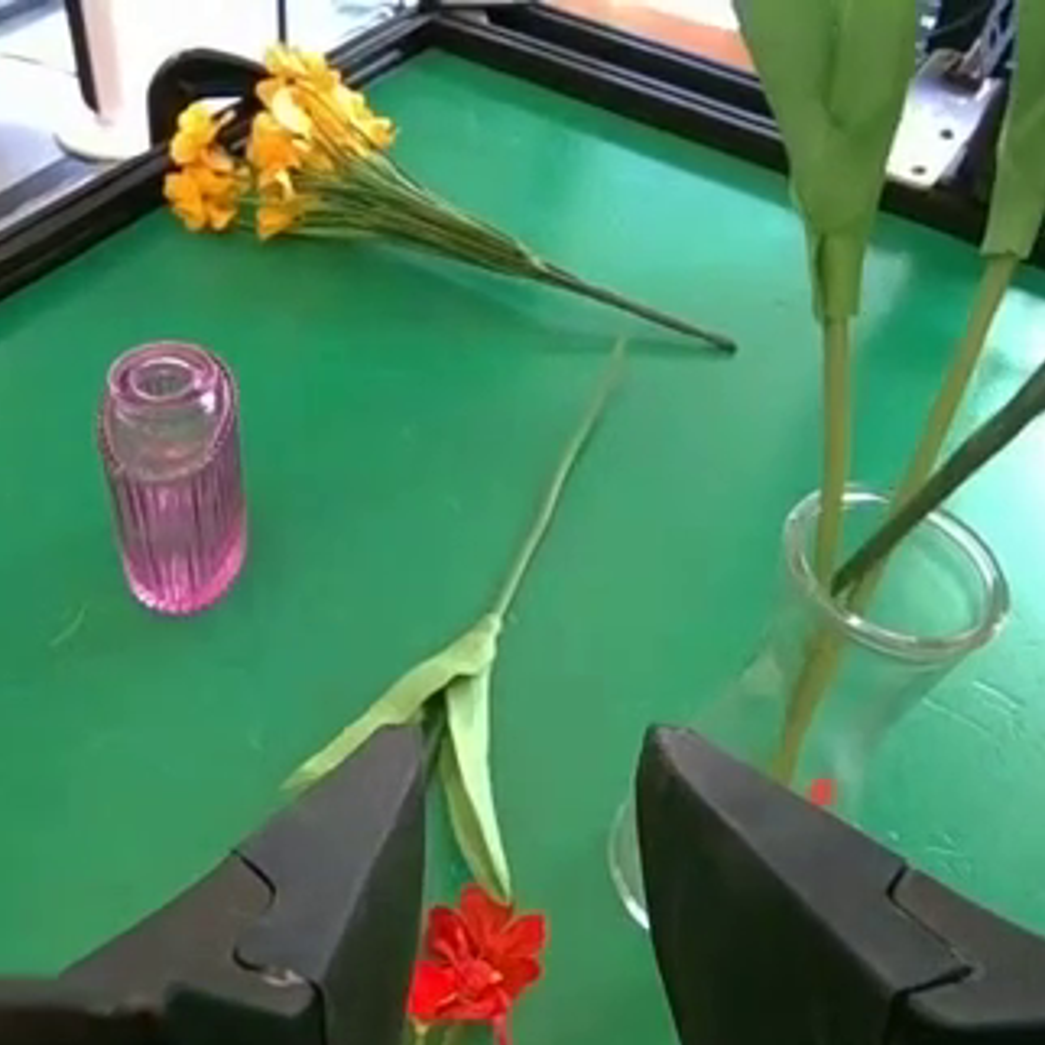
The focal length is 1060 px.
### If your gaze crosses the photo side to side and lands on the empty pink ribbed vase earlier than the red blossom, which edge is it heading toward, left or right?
right

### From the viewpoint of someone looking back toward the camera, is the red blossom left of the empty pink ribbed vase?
yes

